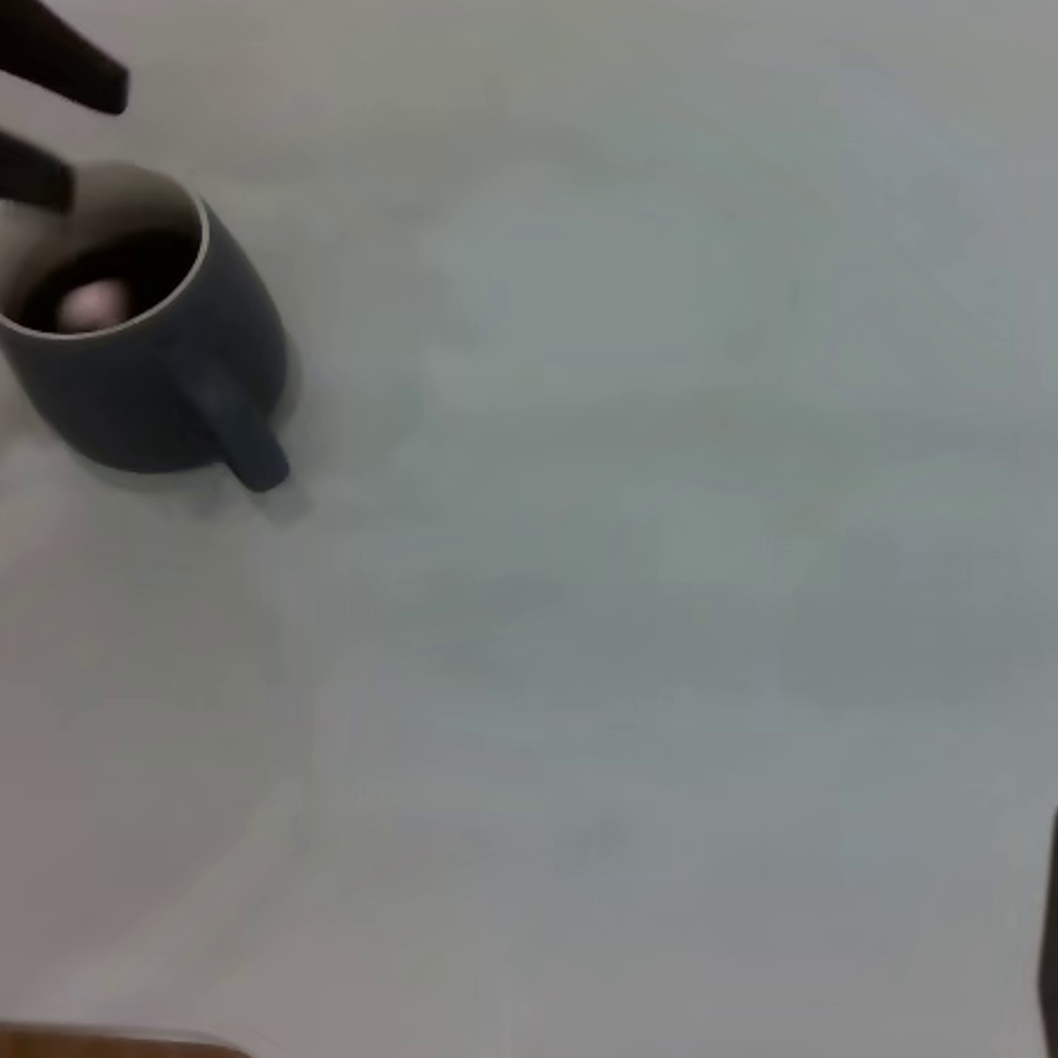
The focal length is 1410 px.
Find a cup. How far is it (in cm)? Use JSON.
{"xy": [173, 389], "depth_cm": 50.8}
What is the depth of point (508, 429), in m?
0.56
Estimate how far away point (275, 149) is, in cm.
63.0
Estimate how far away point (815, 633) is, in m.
0.52
